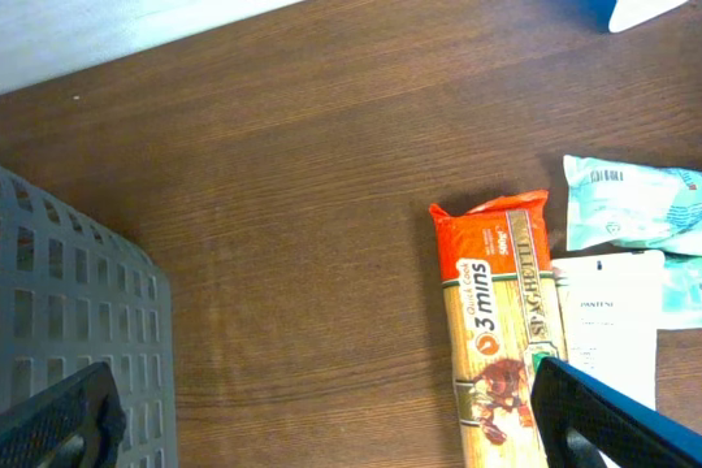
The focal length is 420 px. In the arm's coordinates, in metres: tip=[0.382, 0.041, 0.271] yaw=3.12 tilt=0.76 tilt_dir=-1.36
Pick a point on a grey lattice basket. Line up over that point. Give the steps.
Grey lattice basket: at (42, 294)
Where the gripper would land: (397, 364)
Gap right in the picture ≈ -0.182 m
Gap up in the picture ≈ 0.037 m
Picture right, in the arm's axes = (cos(yaw), sin(yaw)) = (cos(3.12), sin(3.12)) = (-1.000, 0.022)
Picture up, in the arm's axes = (-sin(yaw), cos(yaw)) = (-0.022, -1.000)
Move = gap right · picture right + gap up · picture up = -0.182 · (-1.000, 0.022) + 0.037 · (-0.022, -1.000) = (0.181, -0.041) m
Target = tip + move = (0.382, 0.041) + (0.181, -0.041) = (0.563, 0.000) m
Distance to move = √(0.181² + (-0.041)²) = 0.186 m
Lined up before moving (within 0.02 m)? 0.186 ≥ 0.02, so no
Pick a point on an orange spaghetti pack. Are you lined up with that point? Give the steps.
Orange spaghetti pack: at (498, 281)
Where the gripper would land: (397, 364)
Gap right in the picture ≈ 0.081 m
Gap up in the picture ≈ 0.062 m
Picture right, in the arm's axes = (cos(yaw), sin(yaw)) = (cos(3.12), sin(3.12)) = (-1.000, 0.022)
Picture up, in the arm's axes = (-sin(yaw), cos(yaw)) = (-0.022, -1.000)
Move = gap right · picture right + gap up · picture up = 0.081 · (-1.000, 0.022) + 0.062 · (-0.022, -1.000) = (-0.082, -0.060) m
Target = tip + move = (0.382, 0.041) + (-0.082, -0.060) = (0.300, -0.019) m
Distance to move = √((-0.082)² + (-0.060)²) = 0.102 m
Lined up (within 0.02 m)? 0.102 ≥ 0.02, so no
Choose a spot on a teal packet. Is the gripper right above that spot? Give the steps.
Teal packet: at (642, 207)
Where the gripper would land: (397, 364)
Gap right in the picture ≈ 0.193 m
Gap up in the picture ≈ 0.116 m
Picture right, in the arm's axes = (cos(yaw), sin(yaw)) = (cos(3.12), sin(3.12)) = (-1.000, 0.022)
Picture up, in the arm's axes = (-sin(yaw), cos(yaw)) = (-0.022, -1.000)
Move = gap right · picture right + gap up · picture up = 0.193 · (-1.000, 0.022) + 0.116 · (-0.022, -1.000) = (-0.196, -0.112) m
Target = tip + move = (0.382, 0.041) + (-0.196, -0.112) = (0.186, -0.071) m
Distance to move = √((-0.196)² + (-0.112)²) = 0.226 m
Lined up (within 0.02 m)? 0.226 ≥ 0.02, so no
